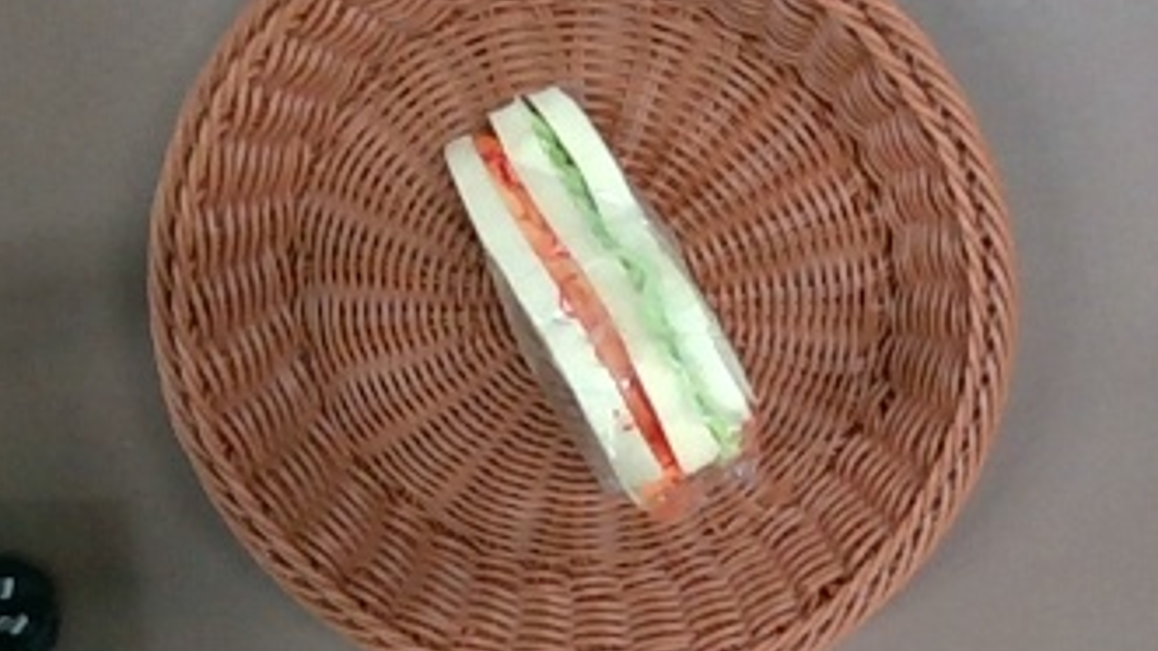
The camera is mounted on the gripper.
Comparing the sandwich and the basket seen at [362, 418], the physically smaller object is the sandwich.
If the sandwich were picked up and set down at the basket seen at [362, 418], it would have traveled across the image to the left.
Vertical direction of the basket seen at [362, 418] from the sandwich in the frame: down
